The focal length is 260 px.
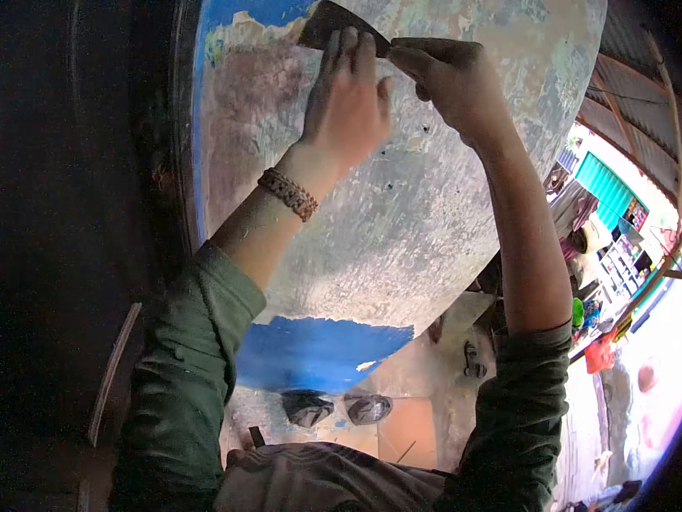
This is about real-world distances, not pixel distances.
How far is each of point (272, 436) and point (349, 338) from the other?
78.6cm

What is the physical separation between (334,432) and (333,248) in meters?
1.144

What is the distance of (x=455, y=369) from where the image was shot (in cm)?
161.7

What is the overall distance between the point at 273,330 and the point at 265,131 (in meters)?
0.564

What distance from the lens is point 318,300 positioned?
1.992ft

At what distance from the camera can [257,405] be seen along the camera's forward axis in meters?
1.146

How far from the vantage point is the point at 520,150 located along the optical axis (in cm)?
14.7

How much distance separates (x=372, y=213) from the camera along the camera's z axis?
1.425ft

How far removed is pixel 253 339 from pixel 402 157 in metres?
0.683

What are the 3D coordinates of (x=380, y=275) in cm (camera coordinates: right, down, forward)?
(8.3, 4.1, 54.9)

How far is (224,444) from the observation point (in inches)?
37.50

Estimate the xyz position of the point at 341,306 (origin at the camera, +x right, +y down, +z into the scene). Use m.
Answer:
(0.001, 0.121, 0.624)

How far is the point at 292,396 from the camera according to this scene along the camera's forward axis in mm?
1225

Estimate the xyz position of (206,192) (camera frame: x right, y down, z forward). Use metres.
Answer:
(-0.215, -0.102, 0.377)

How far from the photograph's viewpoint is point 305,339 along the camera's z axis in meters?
0.761

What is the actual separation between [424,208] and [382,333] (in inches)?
16.91

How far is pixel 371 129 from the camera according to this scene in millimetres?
209
